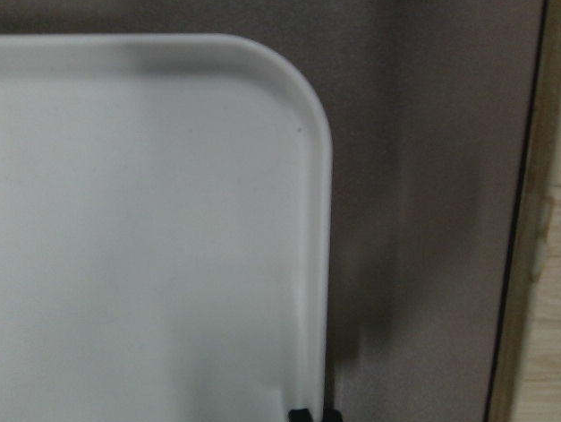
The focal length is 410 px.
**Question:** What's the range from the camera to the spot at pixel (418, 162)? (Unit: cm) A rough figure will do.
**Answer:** about 14 centimeters

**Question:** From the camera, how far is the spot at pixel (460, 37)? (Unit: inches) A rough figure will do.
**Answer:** about 5 inches

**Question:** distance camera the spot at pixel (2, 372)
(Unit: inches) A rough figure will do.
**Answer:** about 6 inches

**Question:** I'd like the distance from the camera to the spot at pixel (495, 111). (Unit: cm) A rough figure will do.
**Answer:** about 14 centimeters

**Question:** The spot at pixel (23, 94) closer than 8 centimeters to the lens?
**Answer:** no

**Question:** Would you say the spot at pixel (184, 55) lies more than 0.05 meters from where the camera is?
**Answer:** yes

